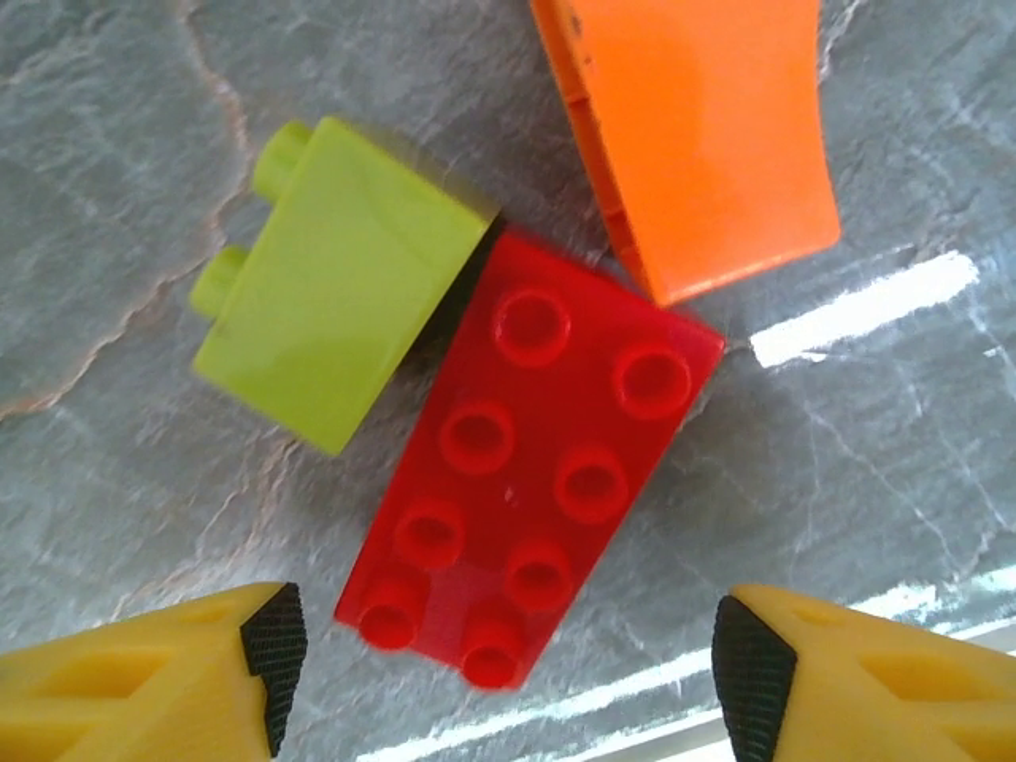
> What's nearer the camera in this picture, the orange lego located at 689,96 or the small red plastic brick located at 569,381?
The orange lego
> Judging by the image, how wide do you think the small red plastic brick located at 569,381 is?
Around 1.2 inches
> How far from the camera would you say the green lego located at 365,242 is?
Around 2.5 inches
